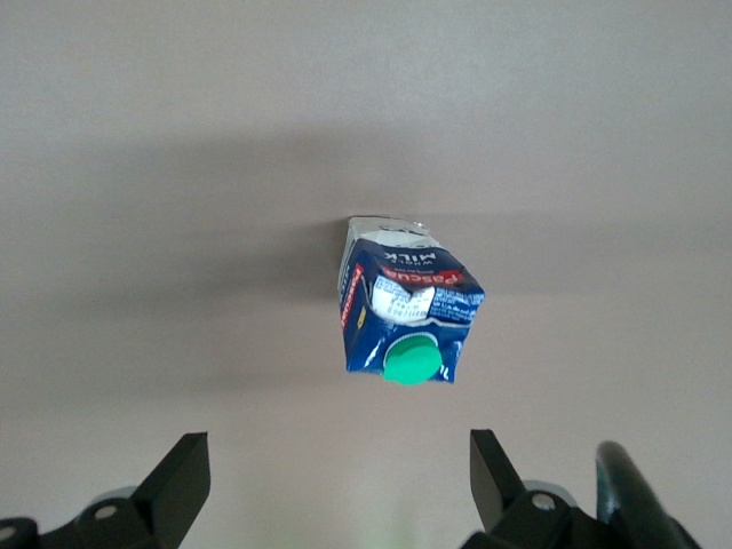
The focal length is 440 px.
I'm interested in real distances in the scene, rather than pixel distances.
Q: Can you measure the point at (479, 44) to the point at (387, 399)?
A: distance from the point at (479, 44) to the point at (387, 399) is roughly 367 millimetres
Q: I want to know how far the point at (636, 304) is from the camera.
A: From where the picture was taken, the point at (636, 304) is about 464 millimetres away.
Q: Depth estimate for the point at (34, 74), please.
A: The range from the camera to the point at (34, 74) is 375 millimetres.
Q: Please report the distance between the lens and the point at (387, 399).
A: From the lens, the point at (387, 399) is about 500 millimetres away.
